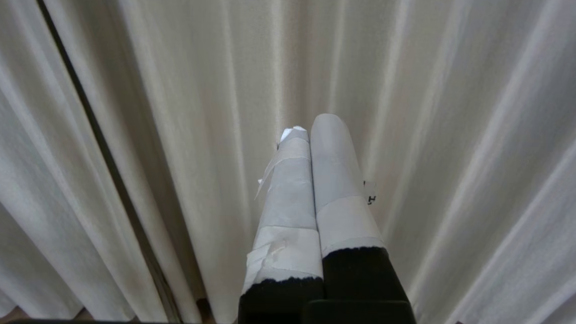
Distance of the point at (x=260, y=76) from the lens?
~0.598 m
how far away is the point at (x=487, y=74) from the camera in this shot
~0.589 m
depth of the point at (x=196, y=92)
~0.604 m
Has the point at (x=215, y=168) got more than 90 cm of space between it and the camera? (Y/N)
N
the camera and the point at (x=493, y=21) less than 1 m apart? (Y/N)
Y
